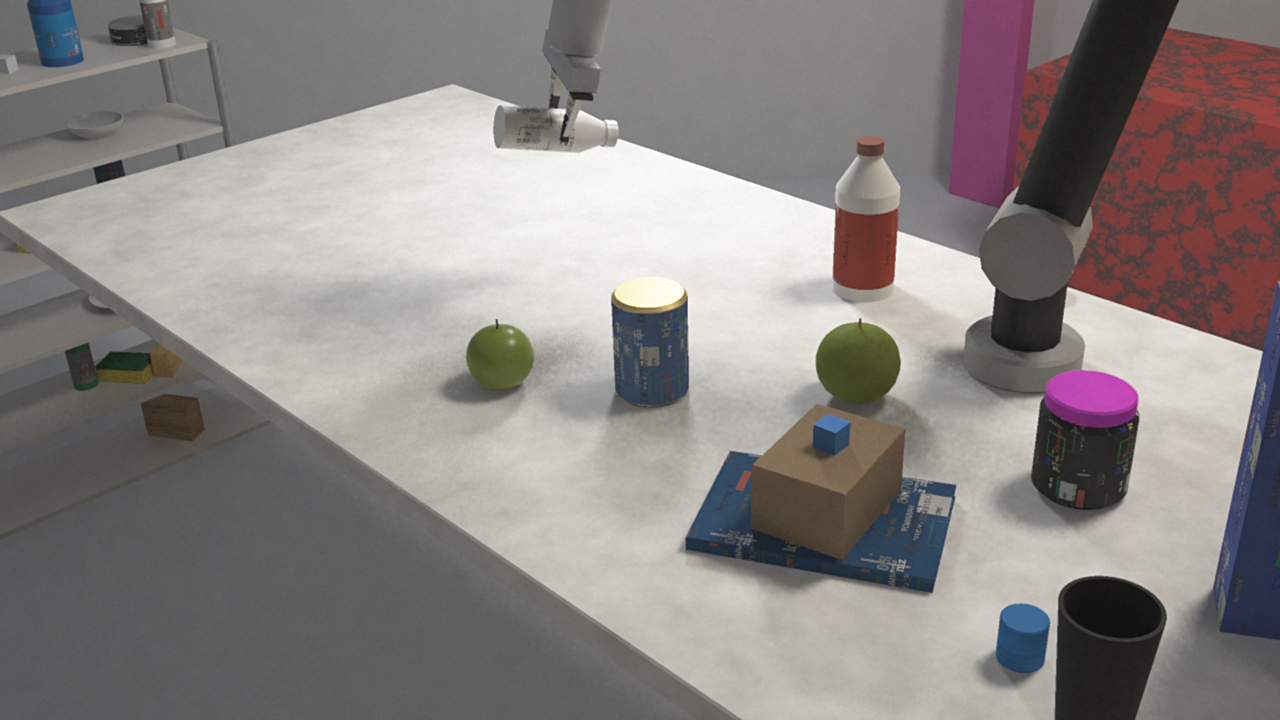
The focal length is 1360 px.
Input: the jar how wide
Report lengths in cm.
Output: 7.9cm.
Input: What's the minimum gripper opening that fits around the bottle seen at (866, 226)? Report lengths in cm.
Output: 6.7cm.
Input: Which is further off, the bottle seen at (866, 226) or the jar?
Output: The bottle.
